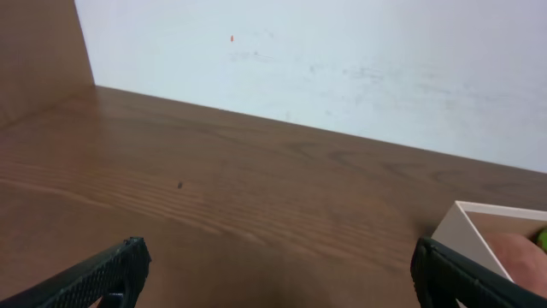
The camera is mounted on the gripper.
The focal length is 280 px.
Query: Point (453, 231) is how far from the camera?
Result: roughly 32.4 cm
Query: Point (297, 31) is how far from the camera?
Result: roughly 54.4 cm
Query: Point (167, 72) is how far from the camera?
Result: roughly 64.4 cm
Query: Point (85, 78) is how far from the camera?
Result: roughly 66.8 cm
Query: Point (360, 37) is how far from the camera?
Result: roughly 52.9 cm
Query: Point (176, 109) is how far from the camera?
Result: roughly 64.4 cm
